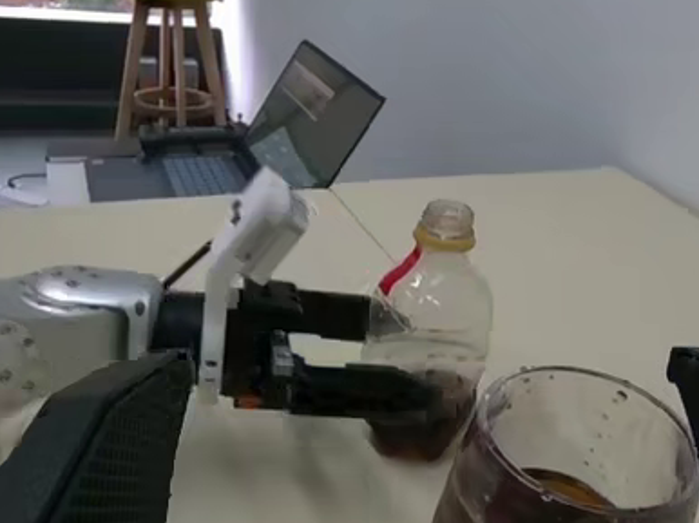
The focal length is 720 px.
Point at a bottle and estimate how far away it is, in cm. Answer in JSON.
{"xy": [431, 312], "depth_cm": 36.3}
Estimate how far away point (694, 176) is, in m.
0.749
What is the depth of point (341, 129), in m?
0.887
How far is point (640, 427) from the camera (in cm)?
20.5
